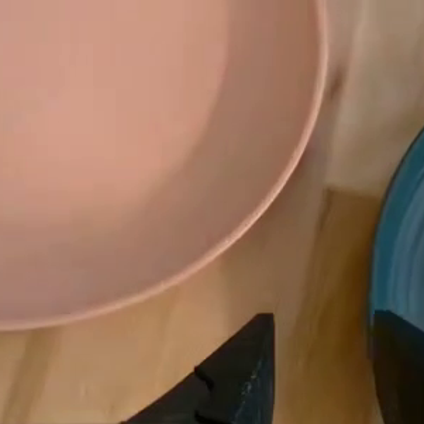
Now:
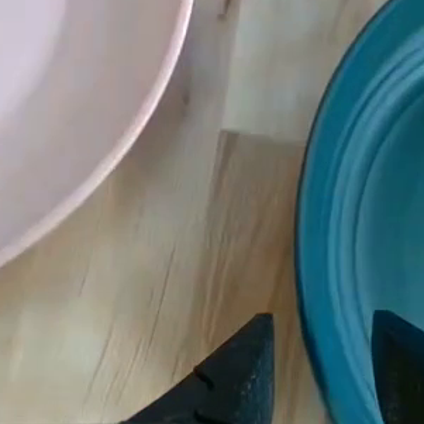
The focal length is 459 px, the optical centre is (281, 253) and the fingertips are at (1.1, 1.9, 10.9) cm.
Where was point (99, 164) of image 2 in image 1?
[242, 220]
